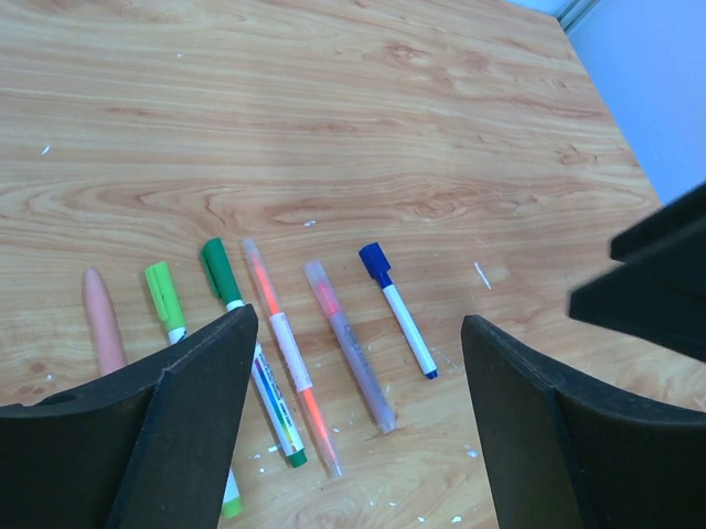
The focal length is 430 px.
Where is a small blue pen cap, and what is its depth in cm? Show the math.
Position in the image: (371, 254)
Edges: (366, 245), (388, 284)
Apparent size = sqrt((388 - 366)^2 + (284 - 245)^2) = 45 px
Real size ≈ 3.3 cm
Distance from the camera = focal length * real size / apparent size = 430 * 3.3 / 45 = 31.5 cm
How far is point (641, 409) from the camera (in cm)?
7.0
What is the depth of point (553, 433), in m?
0.077
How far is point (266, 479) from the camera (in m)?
0.230
